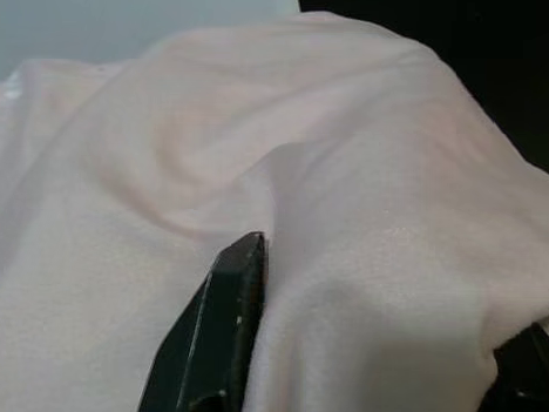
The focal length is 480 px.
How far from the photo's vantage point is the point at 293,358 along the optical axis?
2.69 inches

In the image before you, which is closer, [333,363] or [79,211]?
[333,363]

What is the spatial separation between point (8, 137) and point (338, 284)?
0.488 feet

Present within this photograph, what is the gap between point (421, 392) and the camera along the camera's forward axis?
6.3 centimetres

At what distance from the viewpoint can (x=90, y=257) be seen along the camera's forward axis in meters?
0.113

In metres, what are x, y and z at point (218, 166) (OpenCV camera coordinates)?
(-0.016, -0.011, 0.137)

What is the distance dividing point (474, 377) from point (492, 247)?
20 mm

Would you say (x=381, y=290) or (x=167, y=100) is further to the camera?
(x=167, y=100)

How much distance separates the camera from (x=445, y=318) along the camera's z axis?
0.210 ft

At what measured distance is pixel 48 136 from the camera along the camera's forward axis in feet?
0.538

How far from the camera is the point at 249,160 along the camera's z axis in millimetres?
137

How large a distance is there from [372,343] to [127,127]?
4.24 inches

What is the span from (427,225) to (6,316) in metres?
0.087

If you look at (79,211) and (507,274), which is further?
(79,211)

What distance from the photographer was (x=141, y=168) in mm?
134

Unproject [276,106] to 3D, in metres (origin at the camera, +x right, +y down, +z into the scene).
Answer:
(0.001, -0.032, 0.149)

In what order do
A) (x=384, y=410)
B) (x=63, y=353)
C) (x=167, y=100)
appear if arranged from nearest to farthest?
1. (x=384, y=410)
2. (x=63, y=353)
3. (x=167, y=100)

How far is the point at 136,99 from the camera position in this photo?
15.6cm

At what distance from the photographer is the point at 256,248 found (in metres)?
0.090

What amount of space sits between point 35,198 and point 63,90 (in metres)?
0.073

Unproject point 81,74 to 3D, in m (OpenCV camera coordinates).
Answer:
(-0.077, -0.052, 0.192)

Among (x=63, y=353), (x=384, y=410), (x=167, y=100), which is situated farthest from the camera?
(x=167, y=100)

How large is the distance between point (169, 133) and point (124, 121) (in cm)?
1.4
